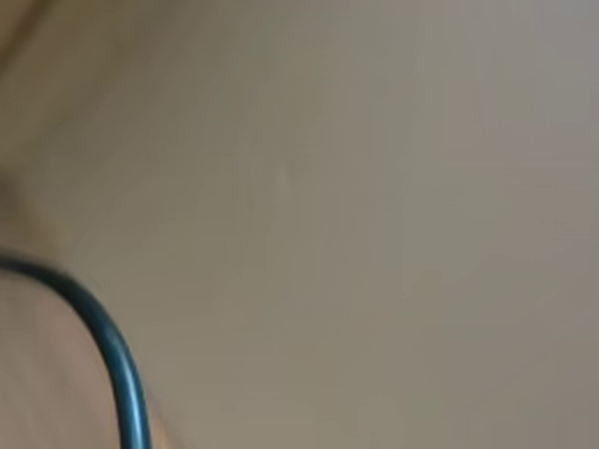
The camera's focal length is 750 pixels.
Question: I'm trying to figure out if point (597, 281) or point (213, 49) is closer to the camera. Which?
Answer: point (597, 281)

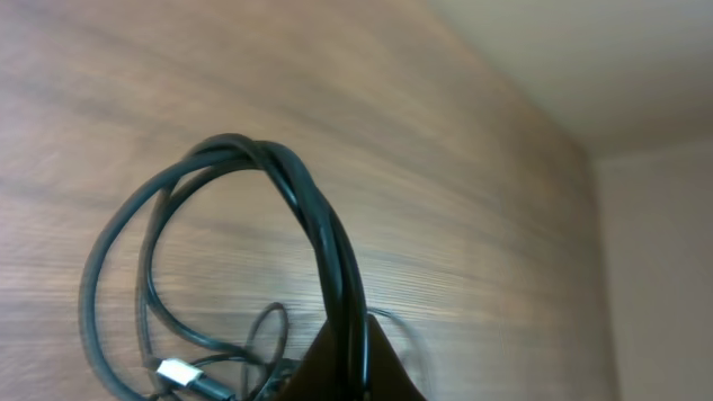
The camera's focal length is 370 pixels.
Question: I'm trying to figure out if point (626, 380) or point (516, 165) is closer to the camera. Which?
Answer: point (516, 165)

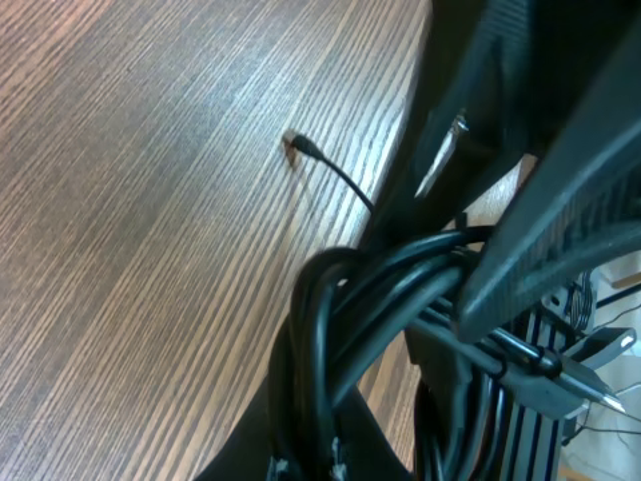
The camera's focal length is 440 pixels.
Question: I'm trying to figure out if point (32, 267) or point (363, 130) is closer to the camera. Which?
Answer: point (32, 267)

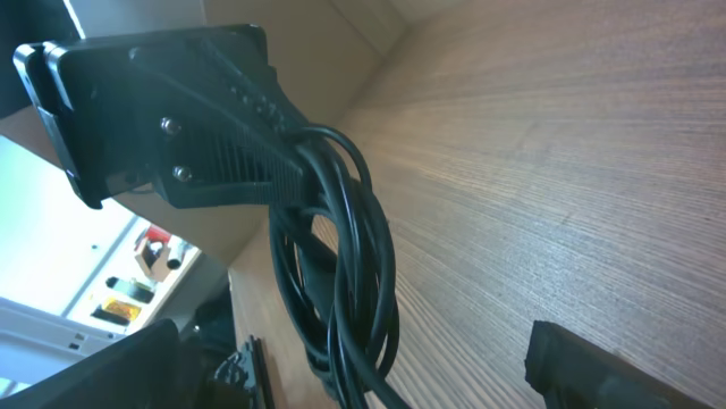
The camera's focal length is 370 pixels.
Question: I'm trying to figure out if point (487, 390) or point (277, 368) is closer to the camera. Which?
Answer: point (487, 390)

